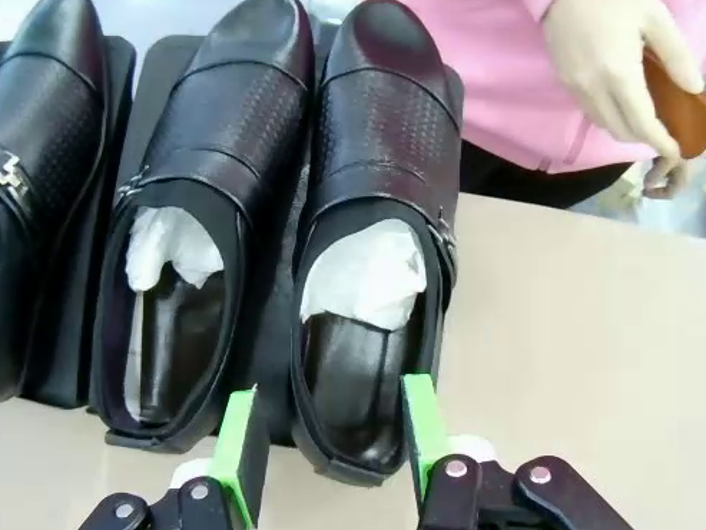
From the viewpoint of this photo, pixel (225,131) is 23.8 centimetres away.
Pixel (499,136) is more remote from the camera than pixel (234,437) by 38.1 centimetres.
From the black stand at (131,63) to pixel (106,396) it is 22.1 centimetres.
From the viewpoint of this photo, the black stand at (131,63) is 31.2 centimetres away.
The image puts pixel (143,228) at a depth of 22.9 centimetres.
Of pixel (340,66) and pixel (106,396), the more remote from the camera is pixel (340,66).
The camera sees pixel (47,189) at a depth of 24.9 centimetres.
